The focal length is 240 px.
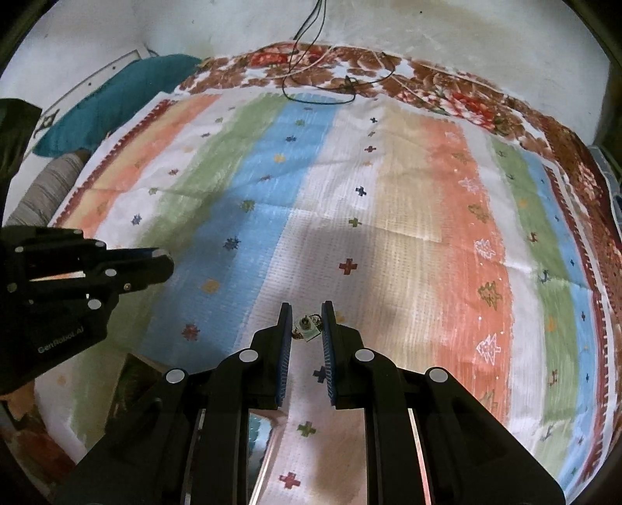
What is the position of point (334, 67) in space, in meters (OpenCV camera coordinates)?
(0.073, -0.567, 0.563)

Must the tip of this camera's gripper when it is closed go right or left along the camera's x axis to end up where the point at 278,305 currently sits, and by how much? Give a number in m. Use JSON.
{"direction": "left", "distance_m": 0.032}

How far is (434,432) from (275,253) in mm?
234

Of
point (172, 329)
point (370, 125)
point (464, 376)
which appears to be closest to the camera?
point (464, 376)

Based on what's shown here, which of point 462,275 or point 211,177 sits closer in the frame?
point 462,275

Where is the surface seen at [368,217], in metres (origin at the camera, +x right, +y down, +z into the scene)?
(0.071, -0.045, 0.284)

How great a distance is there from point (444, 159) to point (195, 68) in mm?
894

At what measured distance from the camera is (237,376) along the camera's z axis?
6.6cm

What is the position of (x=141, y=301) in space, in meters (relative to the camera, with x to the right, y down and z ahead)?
(-0.200, 0.056, 0.229)

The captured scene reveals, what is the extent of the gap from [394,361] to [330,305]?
0.131 metres

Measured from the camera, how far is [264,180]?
328 millimetres

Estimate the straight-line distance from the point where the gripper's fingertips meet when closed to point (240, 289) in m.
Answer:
0.135

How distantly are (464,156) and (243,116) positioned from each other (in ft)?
1.512

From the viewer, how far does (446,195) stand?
0.307 m

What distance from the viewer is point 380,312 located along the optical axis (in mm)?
223

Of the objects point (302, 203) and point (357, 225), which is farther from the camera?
point (302, 203)

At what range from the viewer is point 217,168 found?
349mm

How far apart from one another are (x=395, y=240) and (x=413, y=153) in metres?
0.200

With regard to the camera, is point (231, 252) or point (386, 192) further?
point (386, 192)

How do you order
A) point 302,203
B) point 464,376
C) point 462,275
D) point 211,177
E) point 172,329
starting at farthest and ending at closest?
point 211,177
point 302,203
point 462,275
point 172,329
point 464,376

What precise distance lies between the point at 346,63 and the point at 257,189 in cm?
60.1

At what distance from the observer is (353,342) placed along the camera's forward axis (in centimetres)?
8.9

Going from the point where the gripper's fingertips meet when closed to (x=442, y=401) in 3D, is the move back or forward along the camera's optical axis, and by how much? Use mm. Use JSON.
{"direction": "back", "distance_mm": 76}

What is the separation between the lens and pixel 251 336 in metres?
0.216

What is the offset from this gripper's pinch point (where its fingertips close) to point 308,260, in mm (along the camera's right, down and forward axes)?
(-2, -30, 127)

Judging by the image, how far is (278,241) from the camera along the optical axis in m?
0.270

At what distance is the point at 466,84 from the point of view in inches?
19.11
